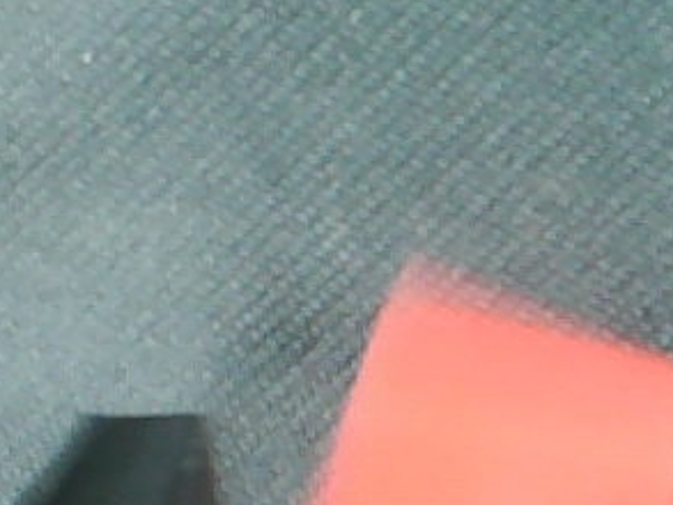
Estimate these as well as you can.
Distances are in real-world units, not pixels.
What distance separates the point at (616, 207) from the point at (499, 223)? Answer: About 0.014 m
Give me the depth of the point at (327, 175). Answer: About 0.141 m
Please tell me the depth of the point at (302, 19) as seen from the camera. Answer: About 0.140 m
